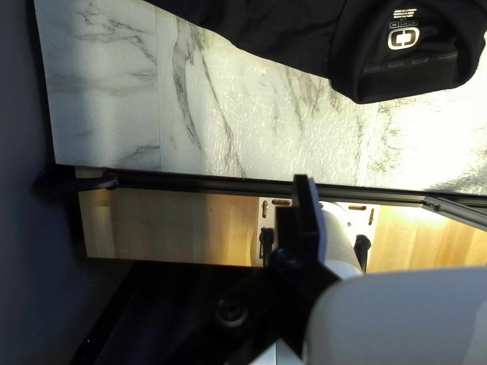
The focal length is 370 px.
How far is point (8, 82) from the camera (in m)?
0.46
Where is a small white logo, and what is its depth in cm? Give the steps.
Pixel: (403, 35)
Edges: (388, 40), (419, 36)
Apparent span = sqrt((419 - 388)^2 + (40 - 36)^2) = 31 px
Physical span: about 3.9 cm
Depth = focal length * physical span / apparent span = 370 * 3.9 / 31 = 46.5 cm
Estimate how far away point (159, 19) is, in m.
0.47
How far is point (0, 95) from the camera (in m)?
0.45
